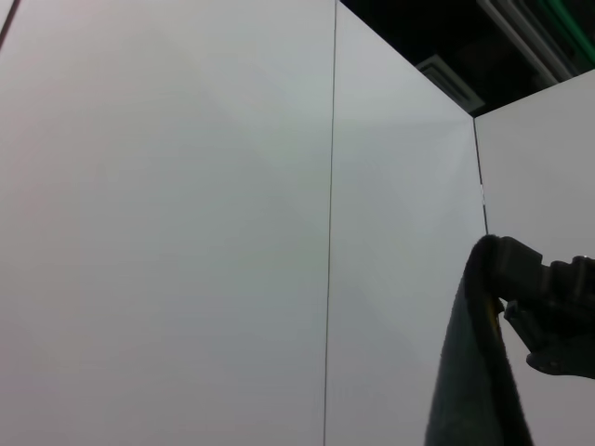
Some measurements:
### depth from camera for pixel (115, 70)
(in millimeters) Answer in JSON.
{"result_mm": 508}

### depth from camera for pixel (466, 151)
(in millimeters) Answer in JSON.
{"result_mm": 1028}

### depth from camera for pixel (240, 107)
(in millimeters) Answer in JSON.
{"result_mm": 615}

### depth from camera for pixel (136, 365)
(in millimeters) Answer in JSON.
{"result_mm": 429}

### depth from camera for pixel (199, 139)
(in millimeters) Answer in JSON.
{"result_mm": 554}

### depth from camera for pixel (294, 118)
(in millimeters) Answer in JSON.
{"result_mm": 681}

